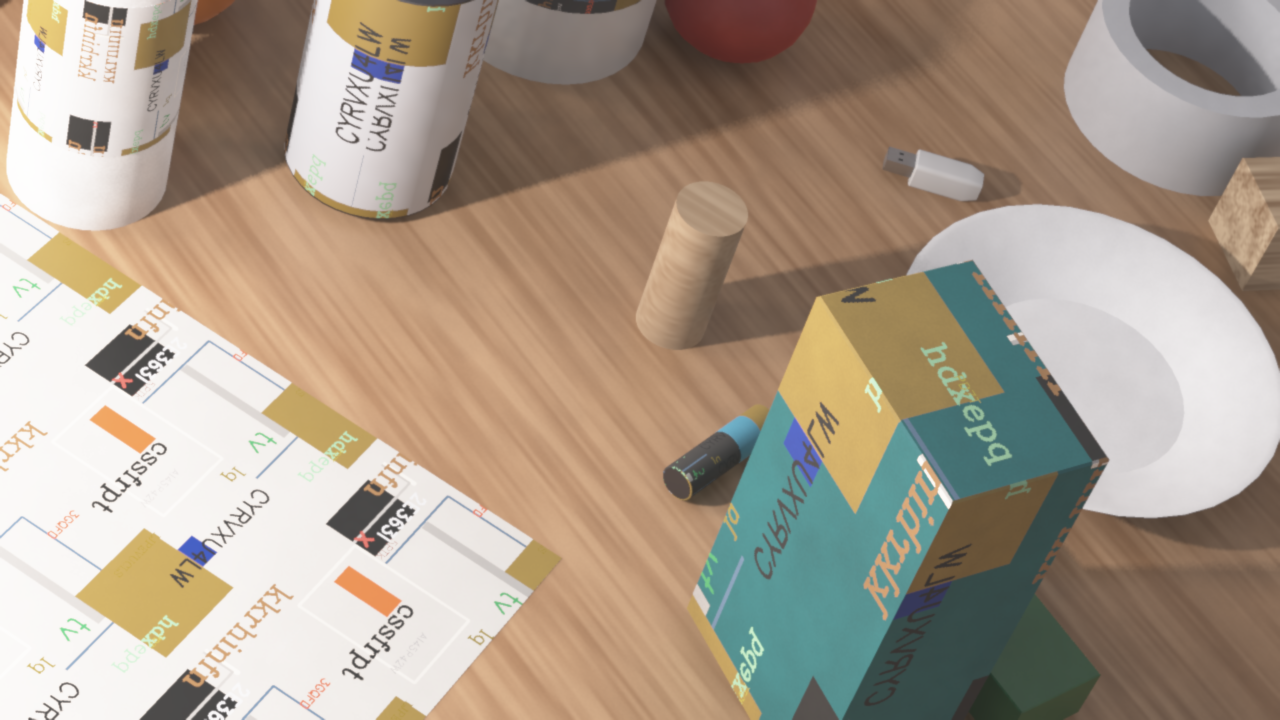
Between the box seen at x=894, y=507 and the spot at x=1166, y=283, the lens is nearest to the box seen at x=894, y=507.
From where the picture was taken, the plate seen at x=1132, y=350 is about 120.8 centimeters away.
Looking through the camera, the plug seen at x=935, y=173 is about 123.7 centimeters away.
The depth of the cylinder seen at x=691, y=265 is 112.1 centimeters.
